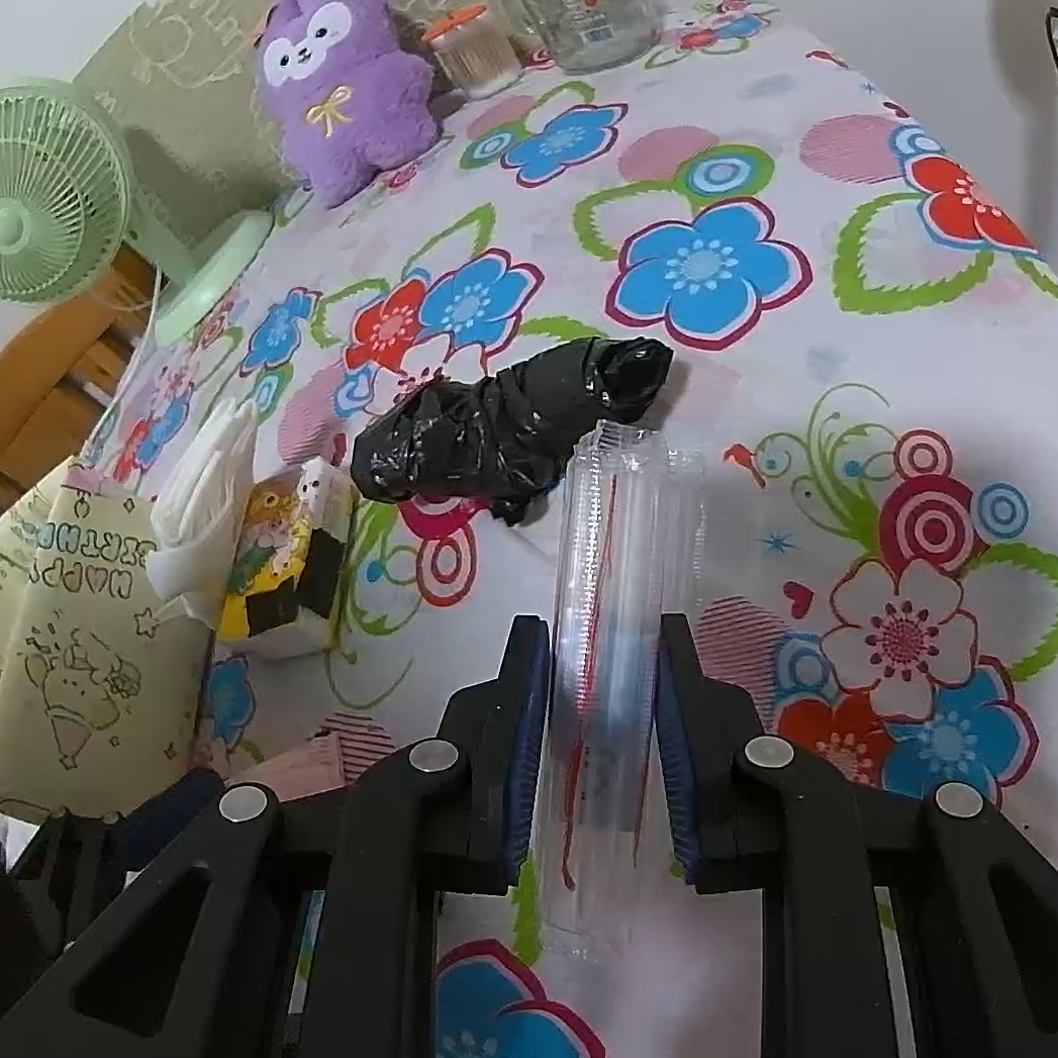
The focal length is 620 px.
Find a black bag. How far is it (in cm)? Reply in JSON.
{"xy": [502, 436], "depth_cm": 19.6}
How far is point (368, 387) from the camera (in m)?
0.283
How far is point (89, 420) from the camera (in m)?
0.752
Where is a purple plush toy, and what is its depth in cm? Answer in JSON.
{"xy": [340, 84], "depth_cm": 38.1}
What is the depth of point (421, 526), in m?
0.223
